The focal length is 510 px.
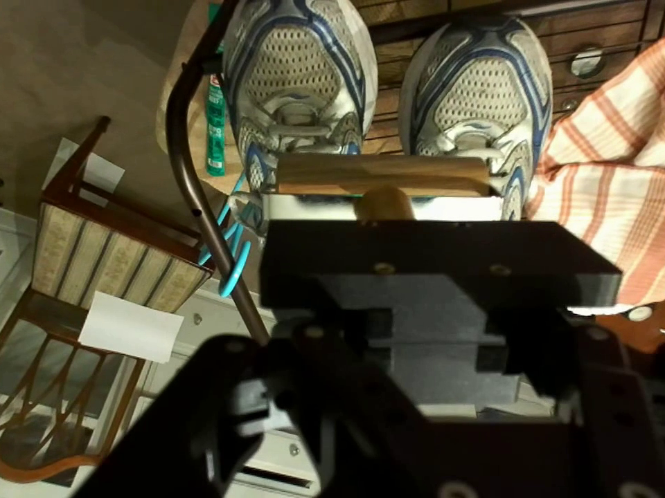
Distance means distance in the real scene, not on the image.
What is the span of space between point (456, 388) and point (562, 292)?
1.46 inches

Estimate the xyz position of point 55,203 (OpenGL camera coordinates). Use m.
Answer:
(-0.760, 0.127, -1.386)

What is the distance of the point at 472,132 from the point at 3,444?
170.6 cm

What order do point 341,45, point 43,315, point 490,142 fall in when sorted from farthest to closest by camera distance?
point 43,315, point 490,142, point 341,45

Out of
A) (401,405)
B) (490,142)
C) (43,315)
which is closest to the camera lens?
(401,405)

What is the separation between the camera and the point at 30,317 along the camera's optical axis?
1.627m

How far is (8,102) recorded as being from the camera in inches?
64.80

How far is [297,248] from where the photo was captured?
14.1 centimetres

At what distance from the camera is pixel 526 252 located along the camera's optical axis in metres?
0.140

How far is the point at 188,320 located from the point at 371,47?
5.812 feet

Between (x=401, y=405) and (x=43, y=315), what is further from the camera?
(x=43, y=315)

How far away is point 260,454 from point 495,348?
1706mm

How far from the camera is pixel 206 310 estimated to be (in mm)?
2010

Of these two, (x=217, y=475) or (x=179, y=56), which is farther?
(x=179, y=56)

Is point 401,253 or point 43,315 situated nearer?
point 401,253

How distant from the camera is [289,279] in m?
0.126

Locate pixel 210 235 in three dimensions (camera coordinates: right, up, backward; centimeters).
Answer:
(-8.7, 1.0, -35.9)

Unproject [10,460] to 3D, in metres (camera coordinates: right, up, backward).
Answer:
(-0.941, -0.620, -1.473)

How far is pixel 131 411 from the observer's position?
1696 millimetres

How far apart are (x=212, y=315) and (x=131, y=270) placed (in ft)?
1.752

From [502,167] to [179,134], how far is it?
21.8 cm

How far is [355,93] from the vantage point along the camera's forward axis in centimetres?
32.0

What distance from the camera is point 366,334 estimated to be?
0.423ft
